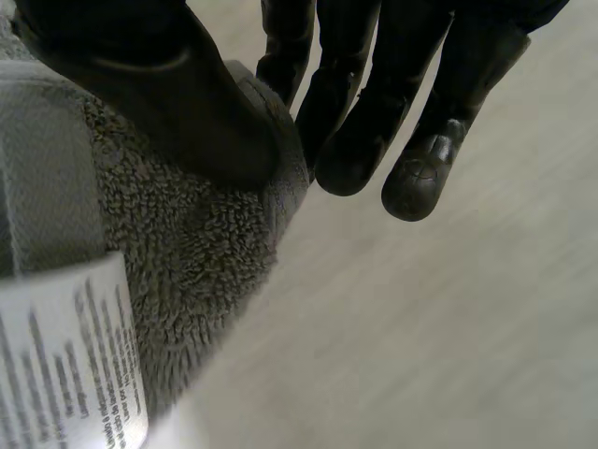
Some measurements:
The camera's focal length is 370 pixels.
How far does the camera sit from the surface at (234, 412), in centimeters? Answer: 55.0 centimeters.
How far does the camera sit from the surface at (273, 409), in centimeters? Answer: 54.0 centimeters.
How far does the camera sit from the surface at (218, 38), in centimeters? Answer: 71.2 centimeters.
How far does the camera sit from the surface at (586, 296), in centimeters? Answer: 49.1 centimeters.
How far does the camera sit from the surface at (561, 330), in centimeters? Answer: 48.8 centimeters.
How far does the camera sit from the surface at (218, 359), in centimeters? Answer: 57.2 centimeters.
